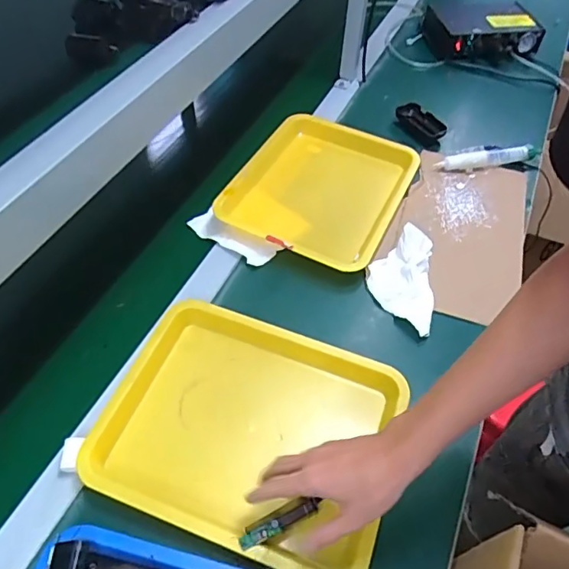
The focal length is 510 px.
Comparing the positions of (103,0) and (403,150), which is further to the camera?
(403,150)

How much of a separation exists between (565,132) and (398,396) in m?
0.380

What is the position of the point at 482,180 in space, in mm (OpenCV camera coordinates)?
(360, -190, 920)

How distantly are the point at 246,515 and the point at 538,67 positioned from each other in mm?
1182

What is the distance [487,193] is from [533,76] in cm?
45.6

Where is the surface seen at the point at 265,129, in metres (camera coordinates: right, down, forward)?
(-0.041, -0.336, 1.097)

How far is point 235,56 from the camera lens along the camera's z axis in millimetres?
651

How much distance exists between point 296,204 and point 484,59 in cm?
65.6

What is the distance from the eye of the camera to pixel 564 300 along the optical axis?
0.408 meters

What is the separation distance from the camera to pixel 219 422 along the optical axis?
62.4 centimetres

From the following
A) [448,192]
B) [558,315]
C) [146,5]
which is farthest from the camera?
[448,192]

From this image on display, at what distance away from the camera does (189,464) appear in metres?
0.590

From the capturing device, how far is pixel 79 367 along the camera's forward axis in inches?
27.84

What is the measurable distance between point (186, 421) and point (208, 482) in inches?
3.09

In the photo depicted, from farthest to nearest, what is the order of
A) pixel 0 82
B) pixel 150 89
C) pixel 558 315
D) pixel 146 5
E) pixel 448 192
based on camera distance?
pixel 448 192 → pixel 0 82 → pixel 146 5 → pixel 150 89 → pixel 558 315

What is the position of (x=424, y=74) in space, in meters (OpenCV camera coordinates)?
(0.318, -0.478, 1.151)

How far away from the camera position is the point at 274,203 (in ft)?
2.878

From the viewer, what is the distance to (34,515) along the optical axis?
55.6cm

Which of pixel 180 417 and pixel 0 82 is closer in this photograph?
pixel 180 417

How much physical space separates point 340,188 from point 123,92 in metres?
0.517

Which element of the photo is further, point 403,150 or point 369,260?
point 403,150

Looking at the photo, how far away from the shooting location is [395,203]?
854 millimetres

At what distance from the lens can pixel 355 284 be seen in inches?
29.77
